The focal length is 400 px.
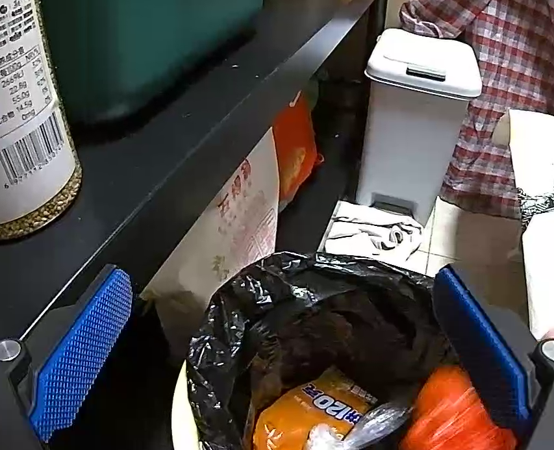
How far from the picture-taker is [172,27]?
0.615ft

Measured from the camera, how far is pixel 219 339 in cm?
28.3

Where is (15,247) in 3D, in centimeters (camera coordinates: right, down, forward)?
(-10.2, 1.3, 13.3)

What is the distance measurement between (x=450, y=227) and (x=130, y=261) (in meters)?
0.770

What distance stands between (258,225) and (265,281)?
176mm

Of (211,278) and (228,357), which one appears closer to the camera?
(228,357)

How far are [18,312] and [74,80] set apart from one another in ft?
0.351

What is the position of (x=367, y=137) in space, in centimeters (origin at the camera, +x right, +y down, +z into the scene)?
(16.1, -15.2, 68.6)

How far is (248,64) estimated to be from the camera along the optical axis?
25.8 centimetres

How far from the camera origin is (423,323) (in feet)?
1.019

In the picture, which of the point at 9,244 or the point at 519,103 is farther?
the point at 519,103

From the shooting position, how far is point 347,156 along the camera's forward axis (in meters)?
0.813

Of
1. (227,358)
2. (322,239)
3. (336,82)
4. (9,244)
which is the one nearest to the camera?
(9,244)

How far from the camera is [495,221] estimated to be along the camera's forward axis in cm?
80.9

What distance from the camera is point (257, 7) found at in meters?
0.283

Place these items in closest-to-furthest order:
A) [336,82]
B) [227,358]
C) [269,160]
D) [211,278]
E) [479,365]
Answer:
1. [479,365]
2. [227,358]
3. [211,278]
4. [269,160]
5. [336,82]

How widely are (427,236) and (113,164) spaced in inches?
28.29

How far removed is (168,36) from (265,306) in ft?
0.612

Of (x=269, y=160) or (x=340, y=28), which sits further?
(x=269, y=160)

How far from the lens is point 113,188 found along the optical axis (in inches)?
6.34

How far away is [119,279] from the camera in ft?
0.348

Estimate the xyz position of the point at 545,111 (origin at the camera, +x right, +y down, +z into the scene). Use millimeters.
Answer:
(598, -227, 715)

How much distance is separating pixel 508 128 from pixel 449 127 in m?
0.105
